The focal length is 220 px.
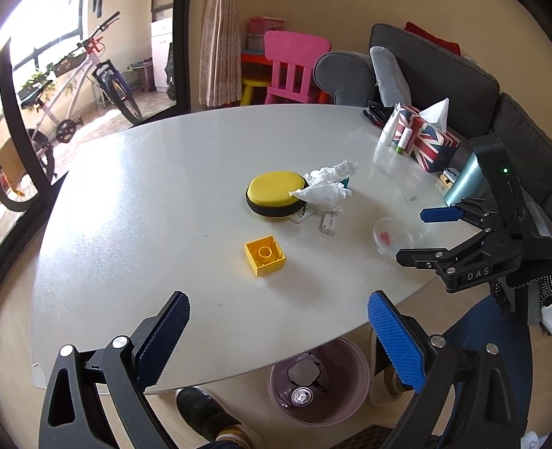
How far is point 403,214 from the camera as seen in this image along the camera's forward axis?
316mm

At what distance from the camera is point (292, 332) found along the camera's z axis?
19.5 cm

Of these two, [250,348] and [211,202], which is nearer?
[250,348]

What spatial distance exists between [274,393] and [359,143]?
0.540 meters

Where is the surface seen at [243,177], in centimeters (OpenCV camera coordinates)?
(-4.8, -7.0, 32.7)

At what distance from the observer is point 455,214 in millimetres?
204

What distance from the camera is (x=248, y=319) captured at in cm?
19.9

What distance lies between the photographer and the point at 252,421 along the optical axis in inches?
16.67

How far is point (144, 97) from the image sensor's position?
173.4cm

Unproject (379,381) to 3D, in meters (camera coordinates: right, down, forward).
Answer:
(0.290, 0.437, 0.458)

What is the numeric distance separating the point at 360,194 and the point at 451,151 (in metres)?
0.315

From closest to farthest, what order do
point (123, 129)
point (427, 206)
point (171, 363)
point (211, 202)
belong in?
1. point (171, 363)
2. point (211, 202)
3. point (427, 206)
4. point (123, 129)

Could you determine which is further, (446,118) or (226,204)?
(446,118)

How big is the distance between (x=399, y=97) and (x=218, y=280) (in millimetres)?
772

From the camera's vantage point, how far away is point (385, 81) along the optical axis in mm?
571

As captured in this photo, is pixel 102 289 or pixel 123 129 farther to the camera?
pixel 123 129

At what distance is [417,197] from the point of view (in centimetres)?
35.1

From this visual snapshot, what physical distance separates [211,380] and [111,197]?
11.81 inches

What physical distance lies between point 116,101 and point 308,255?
1526 mm

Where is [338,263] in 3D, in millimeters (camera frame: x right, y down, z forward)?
(72, 45, 249)

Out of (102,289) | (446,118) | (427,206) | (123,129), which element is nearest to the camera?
(102,289)

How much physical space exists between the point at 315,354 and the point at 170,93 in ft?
6.971

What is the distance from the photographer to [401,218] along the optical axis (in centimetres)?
30.9
